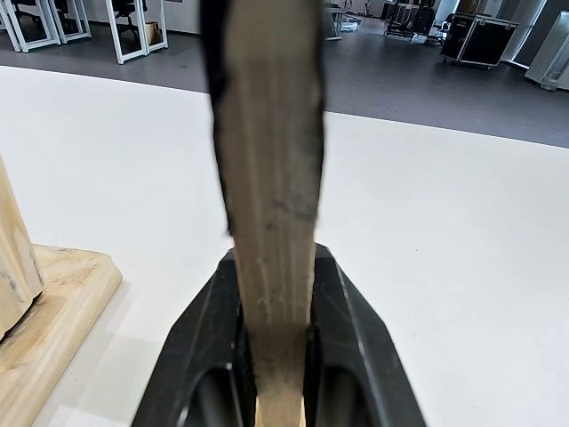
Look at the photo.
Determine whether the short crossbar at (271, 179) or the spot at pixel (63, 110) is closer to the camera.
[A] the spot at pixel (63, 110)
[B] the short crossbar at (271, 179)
B
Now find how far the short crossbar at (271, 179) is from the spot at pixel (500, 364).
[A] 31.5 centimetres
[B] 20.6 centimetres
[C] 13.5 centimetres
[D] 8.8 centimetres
B
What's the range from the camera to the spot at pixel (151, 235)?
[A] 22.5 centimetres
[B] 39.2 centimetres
A
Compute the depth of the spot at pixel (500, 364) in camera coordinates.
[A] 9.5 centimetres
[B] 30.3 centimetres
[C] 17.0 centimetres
C
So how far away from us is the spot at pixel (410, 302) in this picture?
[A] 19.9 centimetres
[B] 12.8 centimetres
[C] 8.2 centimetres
A
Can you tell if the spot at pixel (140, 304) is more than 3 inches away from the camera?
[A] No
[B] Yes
B
